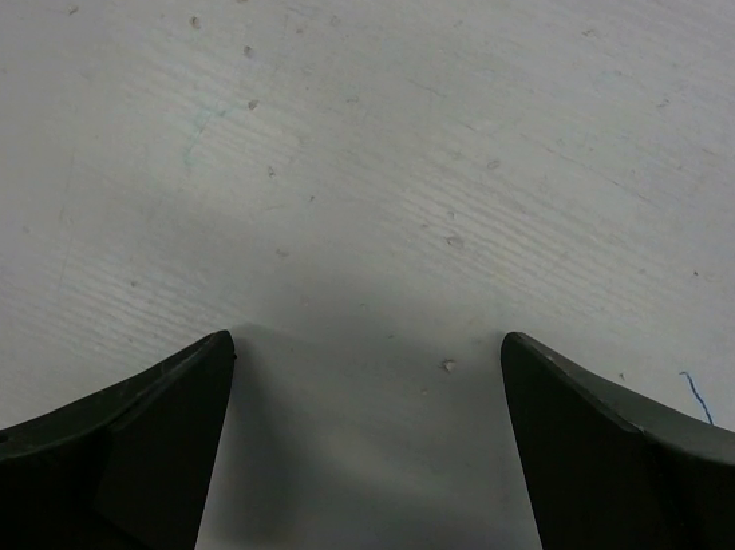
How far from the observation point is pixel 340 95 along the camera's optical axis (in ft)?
0.504

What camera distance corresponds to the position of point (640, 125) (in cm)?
15.2

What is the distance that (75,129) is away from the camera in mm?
155

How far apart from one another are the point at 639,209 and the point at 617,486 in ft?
0.321

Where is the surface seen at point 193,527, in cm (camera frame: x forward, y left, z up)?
(11.7, 3.9, -5.7)

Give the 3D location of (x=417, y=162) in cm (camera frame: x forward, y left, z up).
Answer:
(15.3, -1.4, 3.3)

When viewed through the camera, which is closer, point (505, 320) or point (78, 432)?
point (78, 432)

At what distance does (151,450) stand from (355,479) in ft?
0.239

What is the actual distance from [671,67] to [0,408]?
22.1 cm

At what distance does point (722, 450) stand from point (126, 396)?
9.5 cm

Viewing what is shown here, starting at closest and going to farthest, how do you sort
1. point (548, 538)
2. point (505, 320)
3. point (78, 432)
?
point (78, 432)
point (548, 538)
point (505, 320)

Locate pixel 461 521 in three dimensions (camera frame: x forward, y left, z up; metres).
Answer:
(0.152, -0.027, -0.072)

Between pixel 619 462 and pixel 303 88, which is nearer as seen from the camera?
pixel 619 462

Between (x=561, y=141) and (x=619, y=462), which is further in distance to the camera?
(x=561, y=141)

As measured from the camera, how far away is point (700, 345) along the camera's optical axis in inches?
5.95

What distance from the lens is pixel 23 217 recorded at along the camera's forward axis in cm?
15.5

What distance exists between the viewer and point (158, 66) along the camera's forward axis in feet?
0.507

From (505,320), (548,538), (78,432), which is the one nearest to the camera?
(78,432)

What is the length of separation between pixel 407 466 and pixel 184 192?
0.103m

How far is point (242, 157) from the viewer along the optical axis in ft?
0.505

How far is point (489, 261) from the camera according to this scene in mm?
152

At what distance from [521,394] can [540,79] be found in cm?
9.0

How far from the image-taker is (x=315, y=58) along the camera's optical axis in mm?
154
